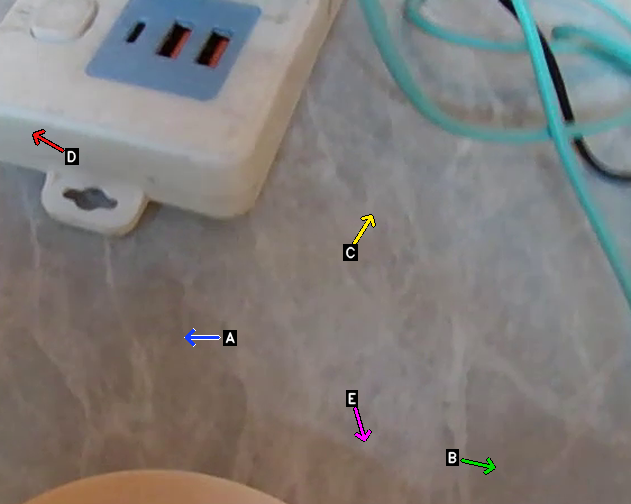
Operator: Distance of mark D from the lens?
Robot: 17.0 centimetres.
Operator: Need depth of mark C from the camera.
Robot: 19.1 centimetres.
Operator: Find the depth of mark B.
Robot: 16.4 centimetres.
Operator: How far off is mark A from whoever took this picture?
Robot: 17.3 centimetres.
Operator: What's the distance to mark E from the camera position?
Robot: 16.5 centimetres.
